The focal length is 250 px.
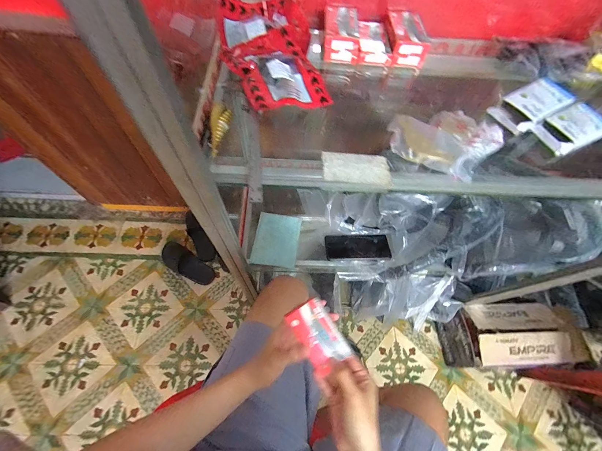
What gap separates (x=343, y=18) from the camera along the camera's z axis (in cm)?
42.8

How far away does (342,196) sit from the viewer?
0.69 meters

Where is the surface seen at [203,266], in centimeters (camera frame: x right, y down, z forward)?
(-40.9, 17.1, 106.4)

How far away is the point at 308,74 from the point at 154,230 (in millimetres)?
1025

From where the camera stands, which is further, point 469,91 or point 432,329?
point 432,329

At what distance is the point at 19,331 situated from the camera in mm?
930

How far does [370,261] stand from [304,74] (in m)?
0.46

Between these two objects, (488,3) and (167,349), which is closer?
(488,3)

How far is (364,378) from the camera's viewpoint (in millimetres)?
363

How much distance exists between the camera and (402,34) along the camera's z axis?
413mm

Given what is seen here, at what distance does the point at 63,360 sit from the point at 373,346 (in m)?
1.12

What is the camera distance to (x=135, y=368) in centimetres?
89.8

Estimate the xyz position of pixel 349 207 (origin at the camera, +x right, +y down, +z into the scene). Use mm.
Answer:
(129, -47, 676)

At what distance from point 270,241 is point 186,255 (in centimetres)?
55.8

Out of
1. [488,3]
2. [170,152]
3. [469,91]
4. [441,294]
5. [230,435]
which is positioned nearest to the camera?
[170,152]

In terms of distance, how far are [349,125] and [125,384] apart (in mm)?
1139

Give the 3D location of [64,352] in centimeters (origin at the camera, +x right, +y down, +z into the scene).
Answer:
(-84.6, 45.3, 90.6)

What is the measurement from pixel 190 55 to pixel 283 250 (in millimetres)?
444

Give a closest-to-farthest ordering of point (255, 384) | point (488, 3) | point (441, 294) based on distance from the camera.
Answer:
point (255, 384) → point (488, 3) → point (441, 294)

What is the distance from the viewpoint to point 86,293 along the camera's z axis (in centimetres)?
99.4

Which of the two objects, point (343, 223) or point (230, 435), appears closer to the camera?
point (230, 435)

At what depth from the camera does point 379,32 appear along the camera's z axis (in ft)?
1.51

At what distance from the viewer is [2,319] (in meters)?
0.92
